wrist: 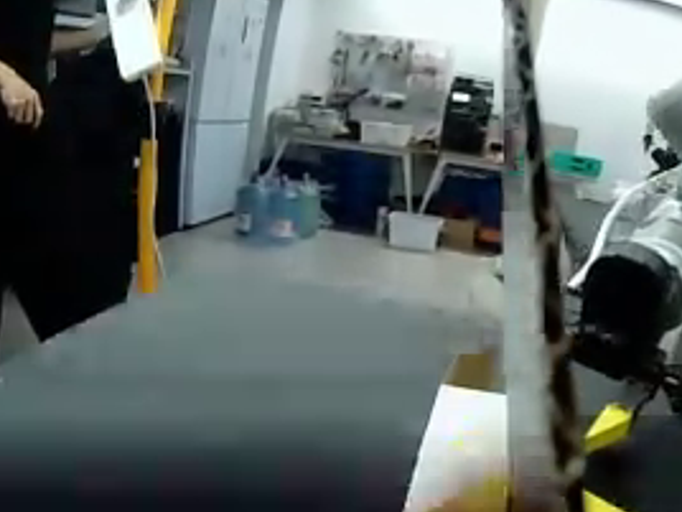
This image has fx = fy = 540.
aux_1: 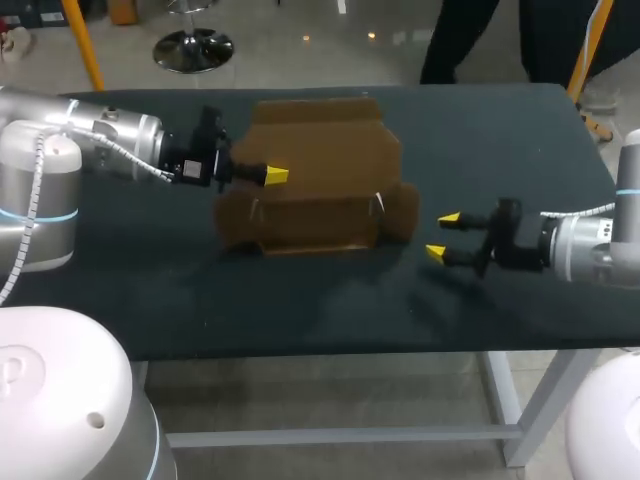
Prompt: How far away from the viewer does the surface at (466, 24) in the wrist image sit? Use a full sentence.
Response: From where the picture was taken, the surface at (466, 24) in the wrist image is about 4.57 m away.

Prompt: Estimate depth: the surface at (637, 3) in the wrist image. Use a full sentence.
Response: The depth at the surface at (637, 3) in the wrist image is 3.93 m.

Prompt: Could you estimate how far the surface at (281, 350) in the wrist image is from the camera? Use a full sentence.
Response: Seen from the camera, the surface at (281, 350) in the wrist image lies at a depth of 0.58 m.

